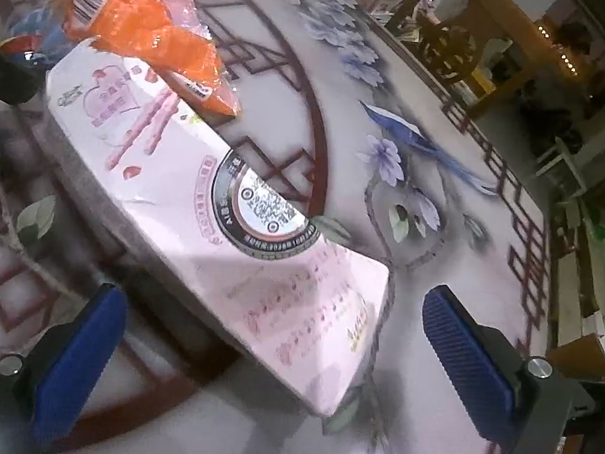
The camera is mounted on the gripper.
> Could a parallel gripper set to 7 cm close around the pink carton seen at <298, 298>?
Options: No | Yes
Yes
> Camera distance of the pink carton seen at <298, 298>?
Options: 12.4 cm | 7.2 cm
12.4 cm
